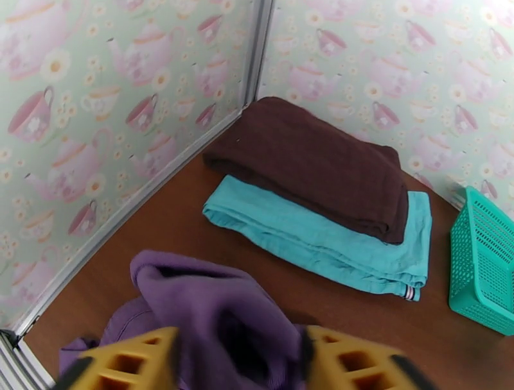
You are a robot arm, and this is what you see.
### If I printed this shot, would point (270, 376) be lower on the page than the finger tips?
yes

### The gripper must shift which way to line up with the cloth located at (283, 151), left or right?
right

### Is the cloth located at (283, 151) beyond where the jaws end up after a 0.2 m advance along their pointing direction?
yes

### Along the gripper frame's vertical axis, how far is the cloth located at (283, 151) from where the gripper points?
down: 0.039 m

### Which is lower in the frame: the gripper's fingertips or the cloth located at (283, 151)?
the gripper's fingertips

